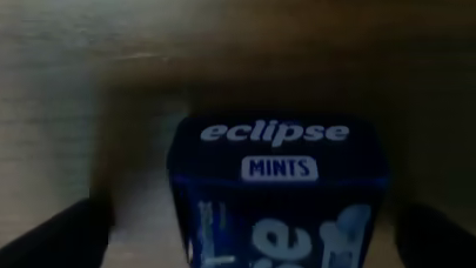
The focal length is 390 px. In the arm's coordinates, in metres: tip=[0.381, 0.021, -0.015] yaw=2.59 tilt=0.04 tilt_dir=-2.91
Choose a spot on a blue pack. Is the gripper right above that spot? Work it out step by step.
Blue pack: at (280, 174)
Going straight down, the gripper lands at: (257, 201)
Gap right in the picture ≈ 0.002 m
Gap up in the picture ≈ 0.028 m
Picture right, in the arm's axes = (cos(yaw), sin(yaw)) = (cos(2.59), sin(2.59)) = (-0.852, 0.524)
Picture up, in the arm's axes = (-sin(yaw), cos(yaw)) = (-0.524, -0.852)
Move = gap right * picture right + gap up * picture up = 0.002 * (-0.852, 0.524) + 0.028 * (-0.524, -0.852) = (-0.016, -0.023) m
Goal = tip + move = (0.381, 0.021) + (-0.016, -0.023) = (0.365, -0.002) m
Distance to move = sqrt((-0.016)^2 + (-0.023)^2) = 0.028 m
Lined up (within 0.02 m)? 0.028 >= 0.02, so no
